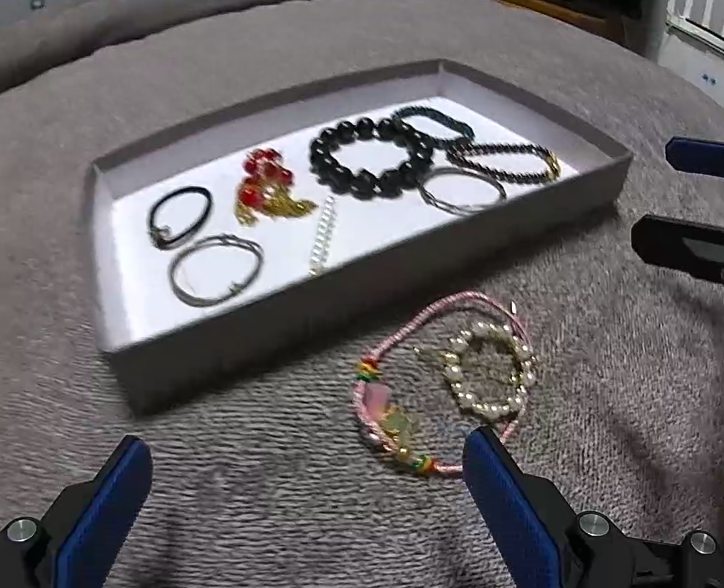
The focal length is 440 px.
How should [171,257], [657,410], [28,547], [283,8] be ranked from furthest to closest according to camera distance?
[283,8], [171,257], [657,410], [28,547]

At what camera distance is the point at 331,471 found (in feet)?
0.464

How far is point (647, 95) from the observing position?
428 mm

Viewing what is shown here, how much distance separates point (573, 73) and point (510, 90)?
0.825ft

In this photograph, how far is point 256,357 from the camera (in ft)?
0.512

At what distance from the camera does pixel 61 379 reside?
155 mm

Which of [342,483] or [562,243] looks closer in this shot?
[342,483]

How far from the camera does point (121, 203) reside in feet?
0.839

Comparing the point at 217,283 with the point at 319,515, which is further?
the point at 217,283

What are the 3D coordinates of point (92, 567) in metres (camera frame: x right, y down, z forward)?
(-0.052, 0.054, 0.061)

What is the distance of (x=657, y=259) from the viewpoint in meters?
0.130

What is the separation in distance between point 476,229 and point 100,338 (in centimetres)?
15.0

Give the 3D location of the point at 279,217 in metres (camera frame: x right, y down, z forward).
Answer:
(-0.044, -0.042, 0.231)

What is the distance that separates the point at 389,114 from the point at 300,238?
16.4 cm

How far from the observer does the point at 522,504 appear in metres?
0.080

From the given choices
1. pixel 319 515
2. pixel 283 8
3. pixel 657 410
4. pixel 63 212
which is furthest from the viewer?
pixel 283 8

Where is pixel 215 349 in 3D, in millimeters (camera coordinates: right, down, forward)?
(-50, 19, 143)

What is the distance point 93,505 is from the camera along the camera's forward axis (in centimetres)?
7.0

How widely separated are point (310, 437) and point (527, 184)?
198 mm

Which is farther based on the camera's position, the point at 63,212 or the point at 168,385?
the point at 63,212

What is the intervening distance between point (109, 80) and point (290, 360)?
1.782 feet

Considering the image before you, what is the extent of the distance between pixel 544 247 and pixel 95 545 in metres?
0.222

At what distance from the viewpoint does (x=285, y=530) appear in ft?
0.419
